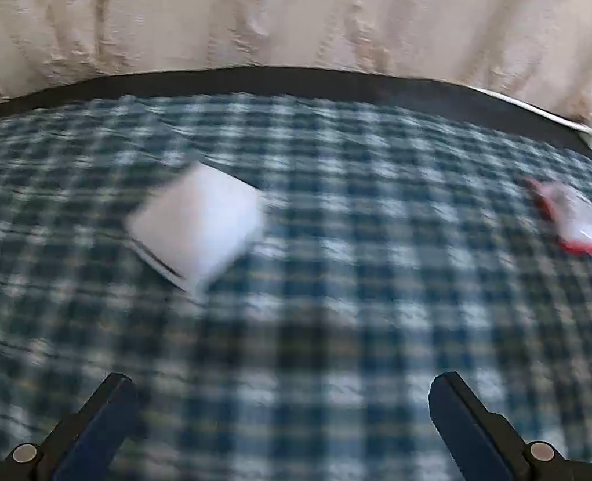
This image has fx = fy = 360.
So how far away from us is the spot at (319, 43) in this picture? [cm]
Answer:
Close to 33.8 centimeters.
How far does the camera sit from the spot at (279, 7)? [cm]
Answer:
29.6 centimeters or so.
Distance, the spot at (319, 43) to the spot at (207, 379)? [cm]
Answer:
Around 33.9 centimeters, point to point.
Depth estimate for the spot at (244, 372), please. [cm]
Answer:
It's about 14.9 centimeters away.
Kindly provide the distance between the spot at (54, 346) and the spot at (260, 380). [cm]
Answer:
Estimated: 10.8 centimeters.
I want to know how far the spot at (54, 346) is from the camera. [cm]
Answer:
The depth is 14.5 centimeters.
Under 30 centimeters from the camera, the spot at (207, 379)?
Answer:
Yes
